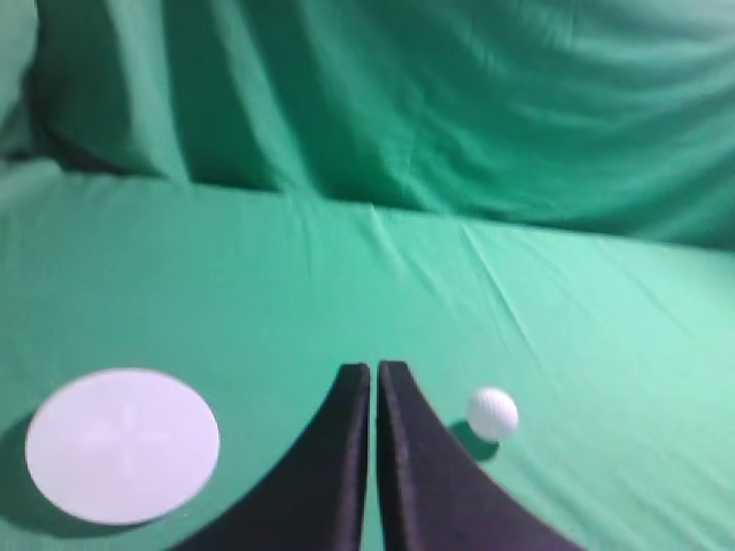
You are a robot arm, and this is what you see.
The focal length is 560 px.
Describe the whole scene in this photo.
A pale plate and a small, white, ball-like object rest apart on a flat surface covered in green. Green fabric hangs in folds behind them. The dark jaws of a gripper reach in from the bottom edge.
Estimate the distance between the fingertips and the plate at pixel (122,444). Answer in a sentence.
The fingertips are 12.3 inches from the plate at pixel (122,444).
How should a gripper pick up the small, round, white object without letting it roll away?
Center the jaws over it and close them gently on opposite sides.
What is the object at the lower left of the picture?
It is a pale, pinkish-white plate.
